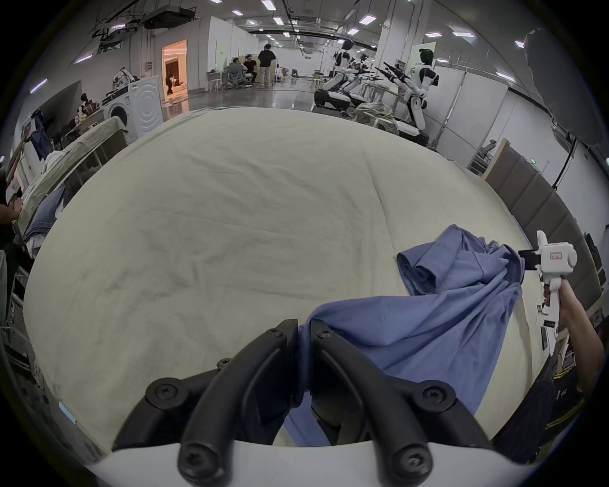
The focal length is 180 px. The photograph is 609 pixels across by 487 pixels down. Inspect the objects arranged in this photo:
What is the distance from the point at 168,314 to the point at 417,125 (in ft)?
9.757

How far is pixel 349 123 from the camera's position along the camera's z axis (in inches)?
27.49

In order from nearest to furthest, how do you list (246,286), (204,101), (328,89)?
(246,286) → (328,89) → (204,101)

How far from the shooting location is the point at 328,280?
205 millimetres

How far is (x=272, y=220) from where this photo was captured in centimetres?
25.0

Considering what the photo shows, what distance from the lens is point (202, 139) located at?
0.410 meters

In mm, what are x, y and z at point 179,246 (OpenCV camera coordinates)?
(-166, 3, 202)

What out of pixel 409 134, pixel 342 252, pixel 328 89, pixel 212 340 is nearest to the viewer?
pixel 212 340

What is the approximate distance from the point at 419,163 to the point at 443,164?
11.42 inches

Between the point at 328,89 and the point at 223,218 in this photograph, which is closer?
the point at 223,218

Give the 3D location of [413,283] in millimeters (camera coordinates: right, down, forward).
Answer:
(146, 53, 211)

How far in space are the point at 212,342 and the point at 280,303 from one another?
0.268 feet

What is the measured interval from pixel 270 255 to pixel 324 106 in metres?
3.840

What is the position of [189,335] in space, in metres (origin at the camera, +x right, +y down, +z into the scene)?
(-0.117, 0.093, 0.143)

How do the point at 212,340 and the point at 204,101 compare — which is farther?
the point at 204,101

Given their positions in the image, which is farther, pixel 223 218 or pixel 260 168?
pixel 260 168

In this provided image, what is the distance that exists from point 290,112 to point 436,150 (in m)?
3.323

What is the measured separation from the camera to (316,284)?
200 mm

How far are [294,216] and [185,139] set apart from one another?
48.2 centimetres

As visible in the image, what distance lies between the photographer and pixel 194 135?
0.434 m

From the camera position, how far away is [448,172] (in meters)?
0.579

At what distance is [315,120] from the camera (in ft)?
2.063

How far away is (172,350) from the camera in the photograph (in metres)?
0.130
